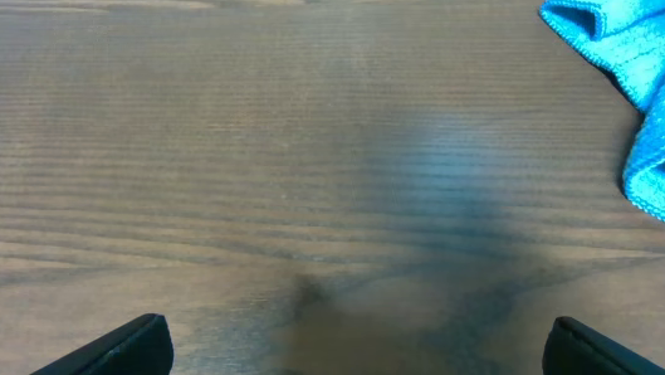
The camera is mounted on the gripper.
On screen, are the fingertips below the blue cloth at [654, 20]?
Yes.

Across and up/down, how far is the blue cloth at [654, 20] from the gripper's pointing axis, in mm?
180 millimeters to the right, 58 millimeters up.

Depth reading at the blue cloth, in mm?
~241 millimeters.

